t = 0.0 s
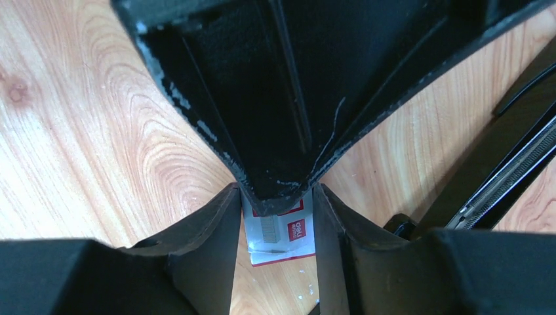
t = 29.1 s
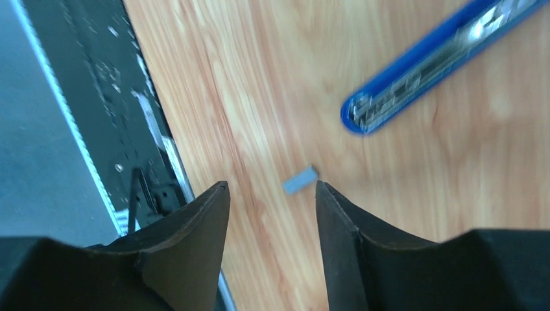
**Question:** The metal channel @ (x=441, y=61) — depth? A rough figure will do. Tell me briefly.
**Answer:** It's about 187 mm away.

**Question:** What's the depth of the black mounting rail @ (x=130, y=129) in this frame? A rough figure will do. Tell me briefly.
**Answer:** 307 mm from the camera.

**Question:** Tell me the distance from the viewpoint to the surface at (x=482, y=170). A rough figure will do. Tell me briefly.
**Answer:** Its depth is about 228 mm.

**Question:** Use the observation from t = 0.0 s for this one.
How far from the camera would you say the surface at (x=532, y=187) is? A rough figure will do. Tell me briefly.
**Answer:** About 167 mm.

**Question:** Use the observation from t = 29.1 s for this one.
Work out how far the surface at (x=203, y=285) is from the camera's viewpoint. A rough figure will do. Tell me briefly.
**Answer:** About 95 mm from the camera.

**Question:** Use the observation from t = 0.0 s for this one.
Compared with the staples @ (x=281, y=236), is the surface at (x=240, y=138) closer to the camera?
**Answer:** yes

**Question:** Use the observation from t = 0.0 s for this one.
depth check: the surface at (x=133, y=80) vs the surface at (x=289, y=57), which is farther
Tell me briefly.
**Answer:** The surface at (x=133, y=80) is more distant.

